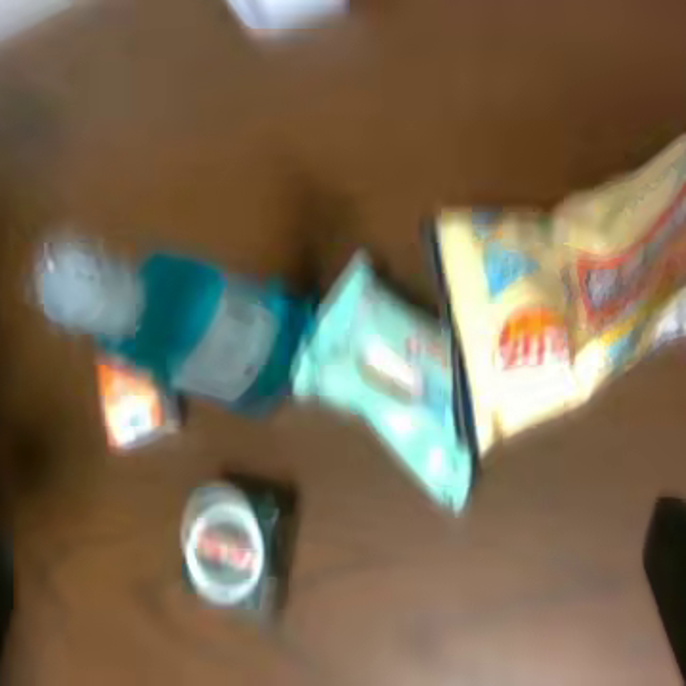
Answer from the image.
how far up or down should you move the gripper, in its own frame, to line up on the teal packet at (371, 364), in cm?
Down by 8.0 cm.
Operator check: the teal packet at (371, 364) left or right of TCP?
Right.
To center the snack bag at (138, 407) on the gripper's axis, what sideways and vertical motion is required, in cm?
Left by 11.9 cm / down by 14.3 cm.
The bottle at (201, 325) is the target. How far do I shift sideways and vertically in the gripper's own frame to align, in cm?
Left by 5.7 cm / down by 5.1 cm.
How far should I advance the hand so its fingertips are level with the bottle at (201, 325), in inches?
8.4 in.
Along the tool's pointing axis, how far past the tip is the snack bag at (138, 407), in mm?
286 mm.
